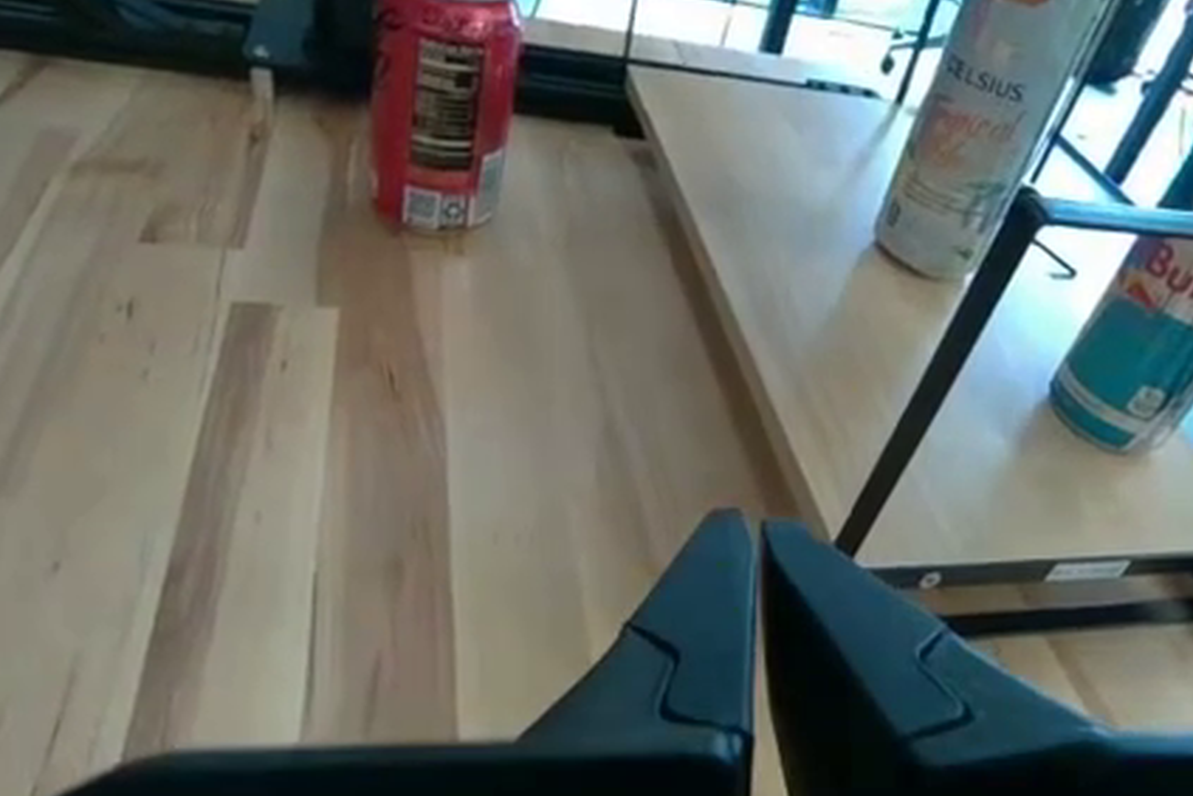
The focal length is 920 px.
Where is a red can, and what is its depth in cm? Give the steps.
Location: (449, 15)
Endpoints: (373, 85), (511, 94)
Size in pixels = sqrt((511 - 373)**2 + (94 - 85)**2) = 138 px
Actual size ~ 6.1 cm
Depth = focal length * actual size / size in pixels = 920 * 6.1 / 138 = 40.7 cm
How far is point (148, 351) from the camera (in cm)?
35.6
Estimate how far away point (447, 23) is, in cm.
38.8
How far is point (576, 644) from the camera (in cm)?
30.1
